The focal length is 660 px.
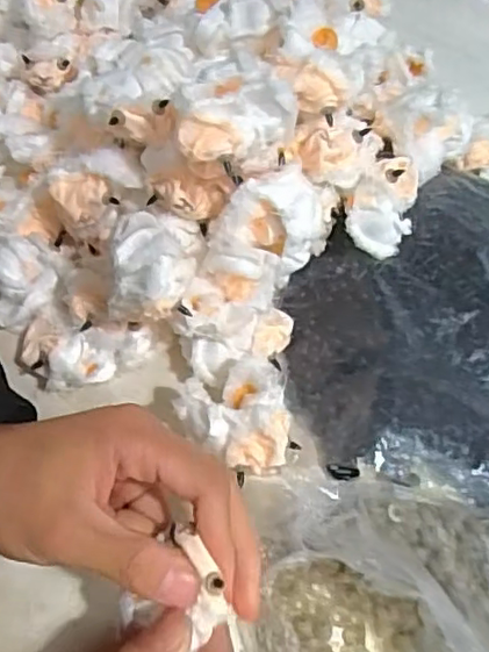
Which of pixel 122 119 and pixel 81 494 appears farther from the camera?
pixel 122 119

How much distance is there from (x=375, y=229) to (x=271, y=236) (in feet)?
0.231

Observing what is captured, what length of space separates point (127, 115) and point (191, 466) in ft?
0.603

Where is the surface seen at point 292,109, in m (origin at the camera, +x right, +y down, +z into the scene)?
(0.024, -0.109, 0.322)

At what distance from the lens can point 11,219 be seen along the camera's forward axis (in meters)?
0.397

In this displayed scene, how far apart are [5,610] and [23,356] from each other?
12.5 centimetres

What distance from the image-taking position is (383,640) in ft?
1.155

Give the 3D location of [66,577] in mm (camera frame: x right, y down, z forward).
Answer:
(-89, 123, 341)

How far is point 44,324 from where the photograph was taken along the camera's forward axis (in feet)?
1.227

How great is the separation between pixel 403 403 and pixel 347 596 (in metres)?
0.100

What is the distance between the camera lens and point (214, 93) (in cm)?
31.6

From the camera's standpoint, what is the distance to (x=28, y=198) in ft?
1.309

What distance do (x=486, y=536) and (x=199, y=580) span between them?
15.7 centimetres

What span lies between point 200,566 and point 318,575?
0.094 metres

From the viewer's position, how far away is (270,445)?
354 mm

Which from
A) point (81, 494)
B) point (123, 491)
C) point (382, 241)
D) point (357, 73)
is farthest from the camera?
point (382, 241)

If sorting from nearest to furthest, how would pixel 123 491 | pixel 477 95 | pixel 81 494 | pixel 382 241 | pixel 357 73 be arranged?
pixel 81 494 < pixel 123 491 < pixel 357 73 < pixel 382 241 < pixel 477 95

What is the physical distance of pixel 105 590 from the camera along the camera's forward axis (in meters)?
0.346

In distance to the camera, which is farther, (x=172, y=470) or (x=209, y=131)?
(x=209, y=131)

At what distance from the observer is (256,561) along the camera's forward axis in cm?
30.6

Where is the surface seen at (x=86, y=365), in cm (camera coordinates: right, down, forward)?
(-8.7, 2.1, 36.0)

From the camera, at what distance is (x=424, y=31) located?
0.558 m

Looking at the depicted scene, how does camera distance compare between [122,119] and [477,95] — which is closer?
[122,119]
